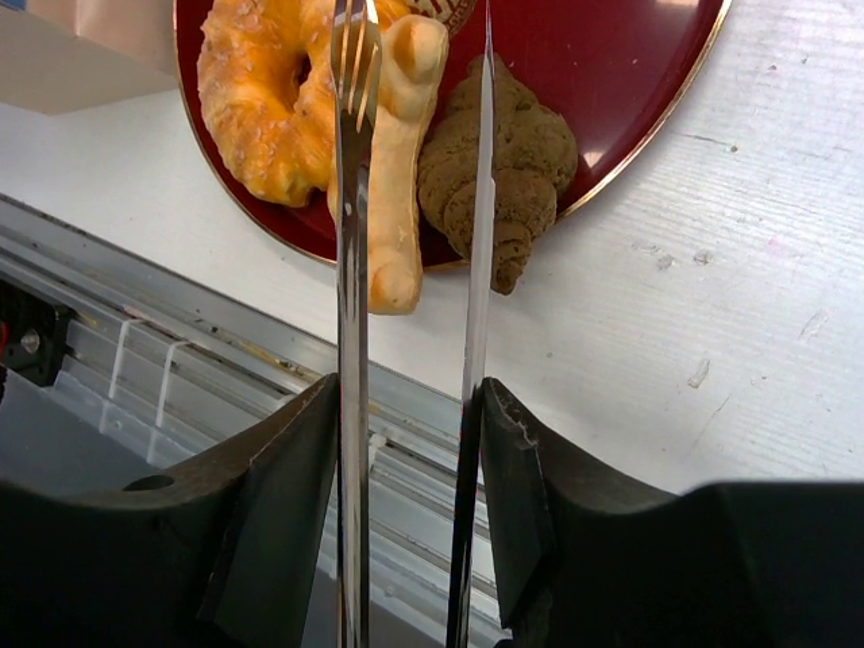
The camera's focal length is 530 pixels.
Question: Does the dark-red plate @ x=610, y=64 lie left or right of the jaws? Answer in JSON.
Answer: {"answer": "right"}

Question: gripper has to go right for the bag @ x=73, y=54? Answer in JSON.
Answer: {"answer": false}

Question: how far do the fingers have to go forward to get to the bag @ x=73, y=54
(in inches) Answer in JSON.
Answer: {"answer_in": 9.1}

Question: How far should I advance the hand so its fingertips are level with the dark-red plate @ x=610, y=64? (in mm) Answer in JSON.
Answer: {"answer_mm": 165}

